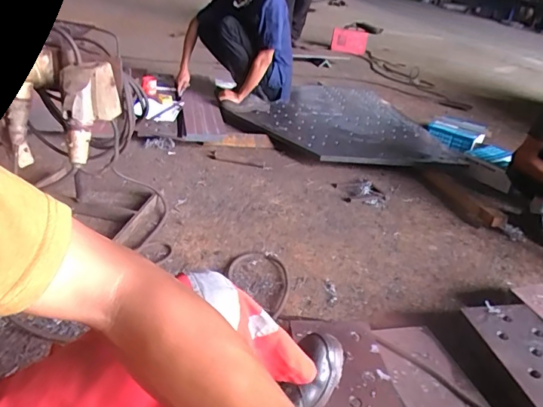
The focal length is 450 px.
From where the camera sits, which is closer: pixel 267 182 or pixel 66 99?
pixel 66 99

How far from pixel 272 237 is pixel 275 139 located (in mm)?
811

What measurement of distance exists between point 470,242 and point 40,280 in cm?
156.8

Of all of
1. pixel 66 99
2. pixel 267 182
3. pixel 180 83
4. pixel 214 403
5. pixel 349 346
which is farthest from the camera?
pixel 180 83

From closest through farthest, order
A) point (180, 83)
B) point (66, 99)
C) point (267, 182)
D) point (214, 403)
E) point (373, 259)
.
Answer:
point (214, 403)
point (66, 99)
point (373, 259)
point (267, 182)
point (180, 83)

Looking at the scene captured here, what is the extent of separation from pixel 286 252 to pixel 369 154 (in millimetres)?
870

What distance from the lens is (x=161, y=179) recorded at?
5.878 ft

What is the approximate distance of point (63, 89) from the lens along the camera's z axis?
116.8 centimetres

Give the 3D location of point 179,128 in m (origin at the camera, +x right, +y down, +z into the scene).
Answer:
(-0.433, -0.355, 2.109)

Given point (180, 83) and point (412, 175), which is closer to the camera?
point (412, 175)

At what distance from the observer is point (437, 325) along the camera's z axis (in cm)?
118.6

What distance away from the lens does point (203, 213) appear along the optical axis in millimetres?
1602

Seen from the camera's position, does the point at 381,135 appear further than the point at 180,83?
No

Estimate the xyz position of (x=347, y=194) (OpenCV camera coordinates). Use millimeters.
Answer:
(317, -39, 1866)

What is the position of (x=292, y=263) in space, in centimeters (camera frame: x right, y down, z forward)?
(6.8, 18.9, 140.8)

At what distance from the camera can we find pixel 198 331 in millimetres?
307

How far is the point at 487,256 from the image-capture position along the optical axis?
1.561 meters

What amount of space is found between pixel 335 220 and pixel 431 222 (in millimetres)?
392

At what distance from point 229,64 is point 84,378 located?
2136mm

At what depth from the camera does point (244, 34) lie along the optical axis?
2.239 metres

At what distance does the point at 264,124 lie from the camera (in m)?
2.272

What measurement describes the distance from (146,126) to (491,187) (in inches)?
63.93

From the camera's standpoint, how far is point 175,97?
8.123ft
